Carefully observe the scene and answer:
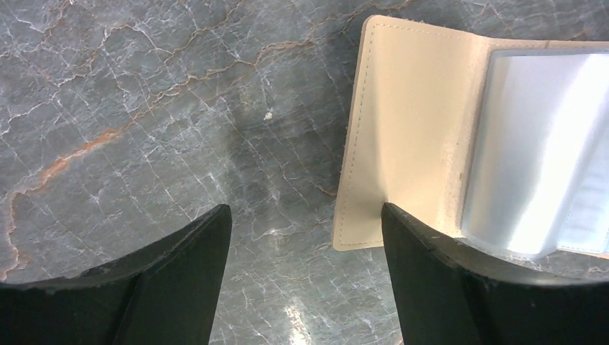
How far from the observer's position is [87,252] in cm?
18.0

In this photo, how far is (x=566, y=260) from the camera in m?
0.181

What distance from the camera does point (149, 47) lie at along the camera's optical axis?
0.151 meters

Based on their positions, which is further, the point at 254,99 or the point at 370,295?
the point at 370,295

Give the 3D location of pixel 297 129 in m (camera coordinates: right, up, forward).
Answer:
(-0.006, 0.023, 0.161)

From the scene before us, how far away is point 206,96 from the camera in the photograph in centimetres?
15.7

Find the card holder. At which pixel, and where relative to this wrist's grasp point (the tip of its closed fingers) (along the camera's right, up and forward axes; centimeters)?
(402, 129), offset (4.5, 3.9, -0.4)

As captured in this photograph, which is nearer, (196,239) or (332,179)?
(196,239)

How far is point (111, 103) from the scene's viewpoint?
158mm

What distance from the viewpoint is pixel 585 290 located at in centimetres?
4.2

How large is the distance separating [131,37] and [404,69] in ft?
0.429

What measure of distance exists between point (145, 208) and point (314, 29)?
131 millimetres

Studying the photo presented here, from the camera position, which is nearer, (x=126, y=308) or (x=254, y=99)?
(x=126, y=308)

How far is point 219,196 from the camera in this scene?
0.560 feet

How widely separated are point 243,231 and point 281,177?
0.039 m

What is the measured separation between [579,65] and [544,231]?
0.252 feet

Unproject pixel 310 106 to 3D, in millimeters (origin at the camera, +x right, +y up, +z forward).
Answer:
(1, 34, 158)

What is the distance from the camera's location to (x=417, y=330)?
0.333 ft
